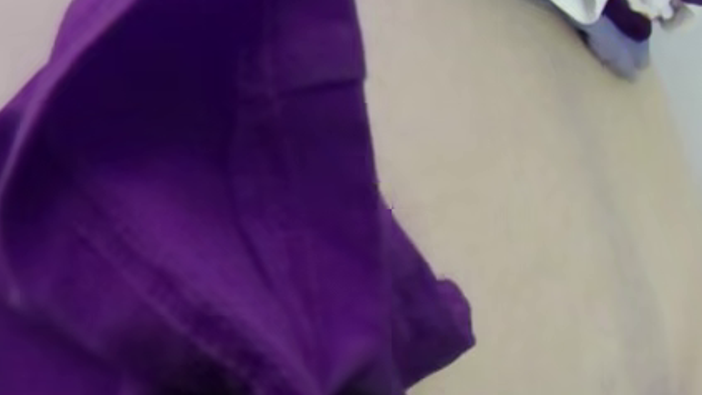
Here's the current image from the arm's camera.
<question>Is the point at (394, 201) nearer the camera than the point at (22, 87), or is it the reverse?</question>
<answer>the point at (22, 87)</answer>
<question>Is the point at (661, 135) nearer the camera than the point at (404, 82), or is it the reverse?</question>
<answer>the point at (404, 82)</answer>
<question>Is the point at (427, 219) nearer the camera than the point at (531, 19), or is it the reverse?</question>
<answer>the point at (427, 219)</answer>
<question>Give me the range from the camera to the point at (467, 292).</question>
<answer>34.2 cm</answer>
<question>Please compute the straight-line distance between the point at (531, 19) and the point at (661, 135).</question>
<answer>24.3 cm</answer>
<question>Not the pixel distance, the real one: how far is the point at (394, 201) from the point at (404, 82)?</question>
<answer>7.6 cm</answer>
